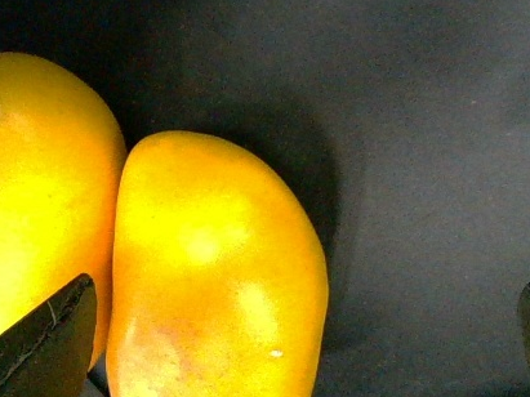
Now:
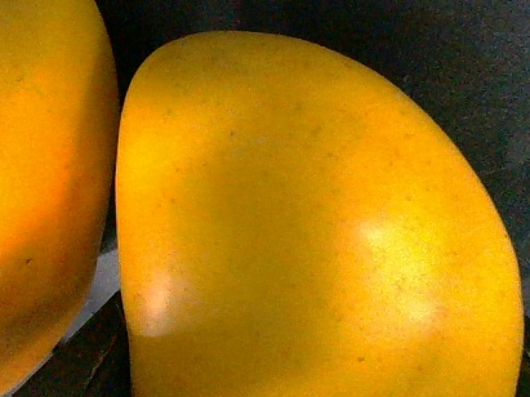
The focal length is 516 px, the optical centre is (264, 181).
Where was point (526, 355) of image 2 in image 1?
on the gripper
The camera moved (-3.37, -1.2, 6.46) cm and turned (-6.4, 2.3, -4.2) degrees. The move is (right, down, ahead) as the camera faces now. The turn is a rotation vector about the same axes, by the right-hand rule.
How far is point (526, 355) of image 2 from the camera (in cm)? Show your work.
Match in image 1: it moves with the camera, so can't triangulate
Estimated depth ≈ 7.6 cm
